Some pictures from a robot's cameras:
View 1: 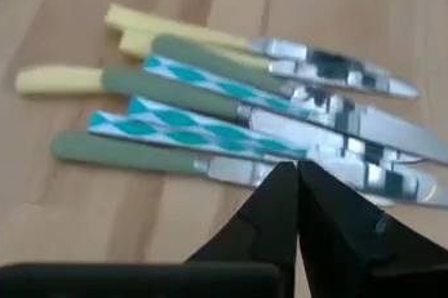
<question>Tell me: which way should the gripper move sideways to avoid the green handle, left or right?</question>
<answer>right</answer>
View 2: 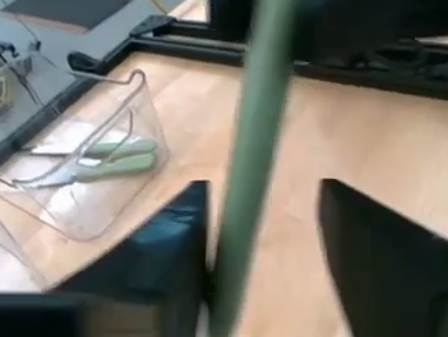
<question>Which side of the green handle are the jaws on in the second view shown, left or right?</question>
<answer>right</answer>
